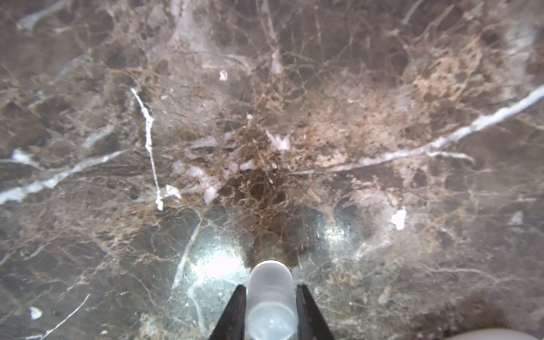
- camera-to-surface at (x=210, y=196) distance: 0.10 meters.
- camera-to-surface at (x=462, y=138) distance: 0.10 meters.
- camera-to-surface at (x=266, y=105) distance: 0.09 meters.
- camera-to-surface at (x=251, y=154) distance: 0.09 meters.
- camera-to-surface at (x=350, y=238) distance: 0.11 meters.
- camera-to-surface at (x=178, y=68) distance: 0.08 meters.
- the surface at (x=70, y=41) z distance from camera: 0.08 meters.
